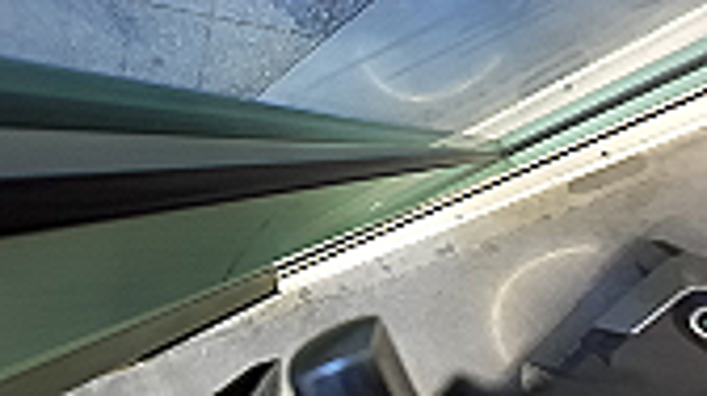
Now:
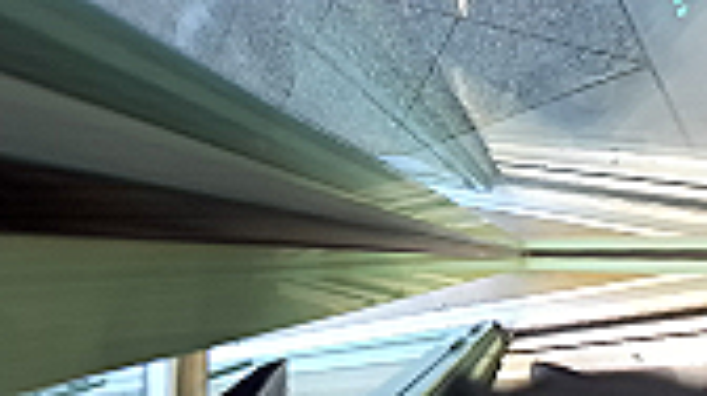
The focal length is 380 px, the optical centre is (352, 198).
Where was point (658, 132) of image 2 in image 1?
out of view
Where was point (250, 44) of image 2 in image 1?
out of view
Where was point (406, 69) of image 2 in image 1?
out of view
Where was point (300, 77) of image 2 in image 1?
out of view
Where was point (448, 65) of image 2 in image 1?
out of view
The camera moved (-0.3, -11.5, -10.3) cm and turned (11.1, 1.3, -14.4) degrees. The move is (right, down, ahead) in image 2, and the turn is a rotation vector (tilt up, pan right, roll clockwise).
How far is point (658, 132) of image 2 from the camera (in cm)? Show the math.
Same point in image 1: out of view, so can't triangulate
Estimated depth: about 88.6 cm
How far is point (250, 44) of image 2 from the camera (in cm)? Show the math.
Same point in image 1: out of view, so can't triangulate
Estimated depth: about 143.5 cm
